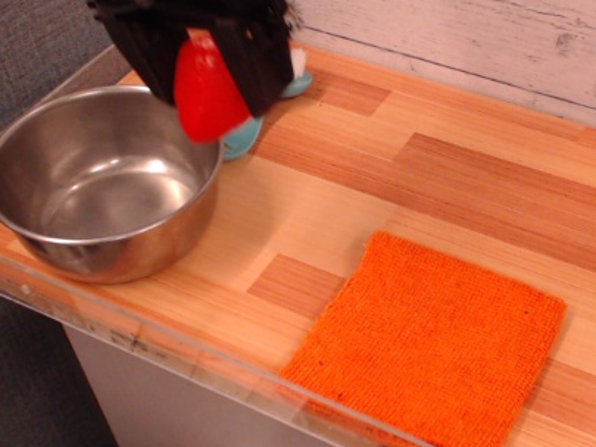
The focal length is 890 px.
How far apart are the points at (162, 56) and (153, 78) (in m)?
0.011
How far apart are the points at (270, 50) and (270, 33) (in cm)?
2.5
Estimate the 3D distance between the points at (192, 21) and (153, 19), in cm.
2.1
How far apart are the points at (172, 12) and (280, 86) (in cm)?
5.2
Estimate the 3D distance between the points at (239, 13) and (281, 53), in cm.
3.8
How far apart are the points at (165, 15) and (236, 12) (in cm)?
4.2
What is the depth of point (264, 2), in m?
0.346
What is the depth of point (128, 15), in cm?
36.6
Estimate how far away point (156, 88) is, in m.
0.391
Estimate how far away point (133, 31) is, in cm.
36.9
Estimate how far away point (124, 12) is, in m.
0.365
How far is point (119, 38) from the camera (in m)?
0.372
